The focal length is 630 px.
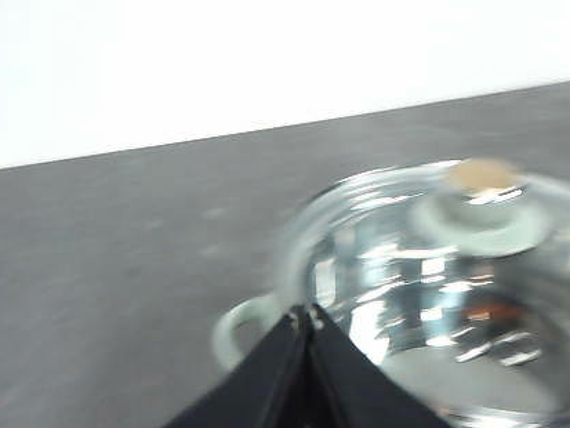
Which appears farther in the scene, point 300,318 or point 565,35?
point 565,35

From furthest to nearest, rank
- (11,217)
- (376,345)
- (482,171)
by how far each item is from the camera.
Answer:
(11,217), (376,345), (482,171)

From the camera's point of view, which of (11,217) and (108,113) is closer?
(11,217)

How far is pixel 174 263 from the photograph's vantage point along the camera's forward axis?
60.2 centimetres

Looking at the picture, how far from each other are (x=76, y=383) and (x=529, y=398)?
0.328 metres

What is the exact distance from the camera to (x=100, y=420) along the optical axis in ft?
1.484

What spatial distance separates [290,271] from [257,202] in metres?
0.315

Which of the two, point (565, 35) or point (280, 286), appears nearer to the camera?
point (280, 286)

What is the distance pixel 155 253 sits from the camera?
61.7 cm

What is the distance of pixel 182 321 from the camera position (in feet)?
1.751

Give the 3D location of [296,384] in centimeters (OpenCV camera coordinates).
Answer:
(0.2, 2.9, 10.7)

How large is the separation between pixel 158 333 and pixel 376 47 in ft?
1.670

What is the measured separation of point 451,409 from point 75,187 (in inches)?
22.62

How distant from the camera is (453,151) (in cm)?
76.5

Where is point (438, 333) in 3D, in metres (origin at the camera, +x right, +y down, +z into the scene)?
(0.113, 0.088, 0.463)

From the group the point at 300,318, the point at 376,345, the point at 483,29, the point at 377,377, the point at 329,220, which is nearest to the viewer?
the point at 377,377

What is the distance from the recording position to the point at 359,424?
0.275 feet

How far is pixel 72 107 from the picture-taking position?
30.50 inches

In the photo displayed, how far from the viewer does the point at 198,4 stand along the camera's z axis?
2.469ft

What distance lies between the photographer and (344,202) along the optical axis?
43.8cm

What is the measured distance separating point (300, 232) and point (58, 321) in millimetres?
253

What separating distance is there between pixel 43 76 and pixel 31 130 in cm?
7.1

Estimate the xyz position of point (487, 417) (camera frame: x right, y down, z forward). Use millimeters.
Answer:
(86, 87, 267)
